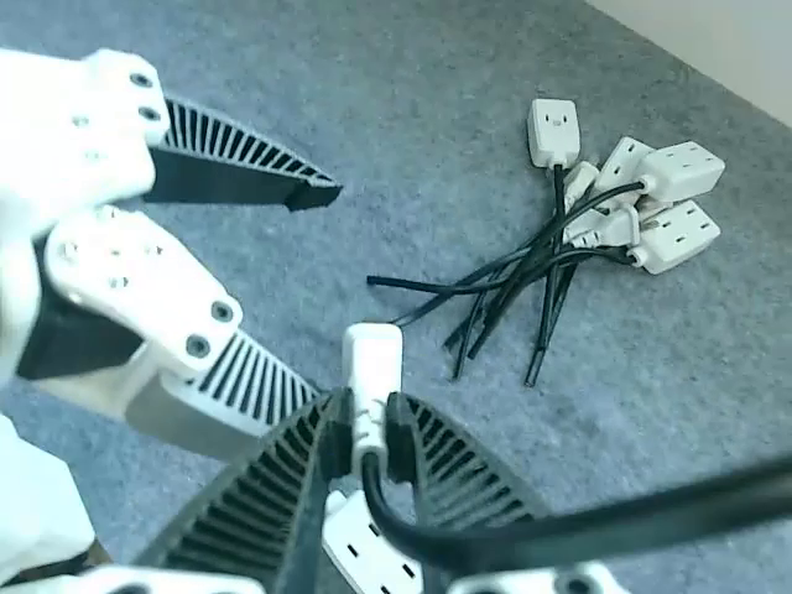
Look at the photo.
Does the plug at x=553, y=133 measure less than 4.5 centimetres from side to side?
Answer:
yes
